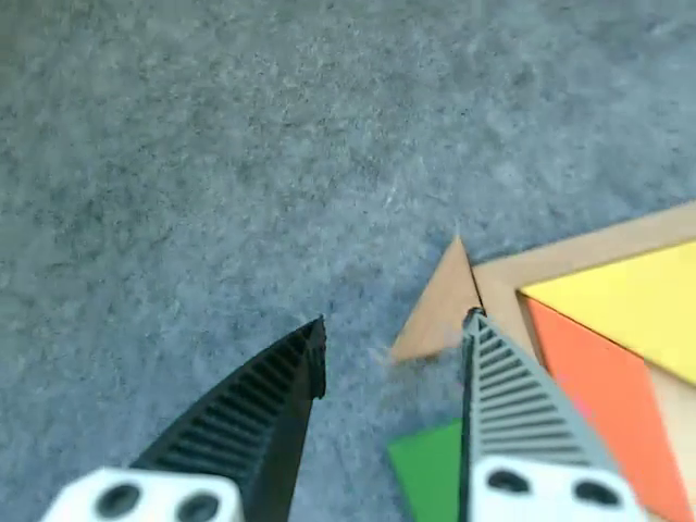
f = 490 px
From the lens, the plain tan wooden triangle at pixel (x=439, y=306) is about 15.2 cm away.
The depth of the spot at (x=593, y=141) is 15.5 cm.
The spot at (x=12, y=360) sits 19.7 cm from the camera.
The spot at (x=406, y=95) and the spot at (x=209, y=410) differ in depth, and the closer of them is the spot at (x=209, y=410).
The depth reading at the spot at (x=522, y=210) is 15.8 cm.
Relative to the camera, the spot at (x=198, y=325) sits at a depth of 18.0 cm.
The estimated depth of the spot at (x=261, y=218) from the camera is 17.8 cm.
